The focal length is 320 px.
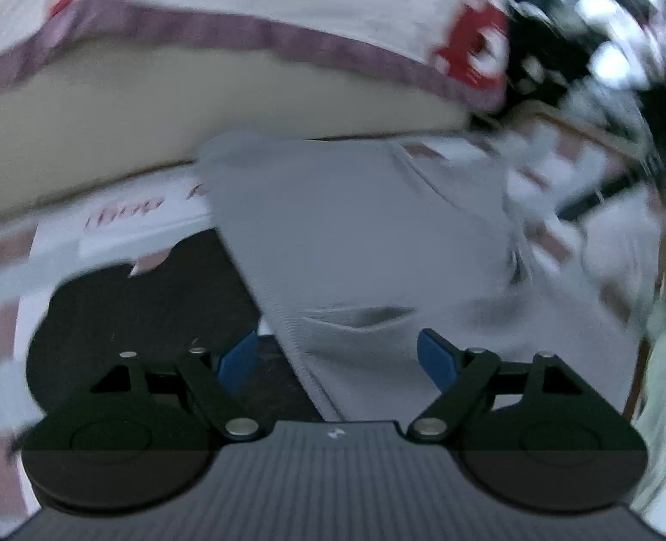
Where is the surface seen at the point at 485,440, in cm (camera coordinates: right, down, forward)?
(3.2, 3.5, 5.4)

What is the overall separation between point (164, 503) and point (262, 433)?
0.028 metres

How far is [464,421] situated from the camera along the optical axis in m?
0.066

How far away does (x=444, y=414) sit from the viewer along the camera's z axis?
6.7 centimetres

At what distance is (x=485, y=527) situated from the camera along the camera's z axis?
1.32 inches

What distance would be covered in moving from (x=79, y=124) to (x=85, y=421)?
1.210 ft

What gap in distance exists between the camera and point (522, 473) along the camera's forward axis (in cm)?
4.3

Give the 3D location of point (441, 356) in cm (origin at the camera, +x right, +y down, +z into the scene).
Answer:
(4.1, 3.2, 11.2)

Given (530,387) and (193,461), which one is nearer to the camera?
(193,461)

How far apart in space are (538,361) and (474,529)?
7.1 cm

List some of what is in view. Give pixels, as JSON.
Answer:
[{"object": "grey garment", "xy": [364, 251]}, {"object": "dark cloth", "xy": [149, 302]}, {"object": "checked sheet", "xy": [115, 234]}]

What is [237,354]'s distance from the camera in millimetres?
109

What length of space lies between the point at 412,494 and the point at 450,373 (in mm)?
66

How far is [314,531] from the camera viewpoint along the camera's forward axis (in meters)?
0.036

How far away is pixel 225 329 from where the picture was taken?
0.730 ft

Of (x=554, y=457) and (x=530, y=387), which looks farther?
(x=530, y=387)

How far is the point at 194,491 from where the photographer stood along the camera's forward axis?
0.042m

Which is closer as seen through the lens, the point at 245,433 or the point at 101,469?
the point at 101,469
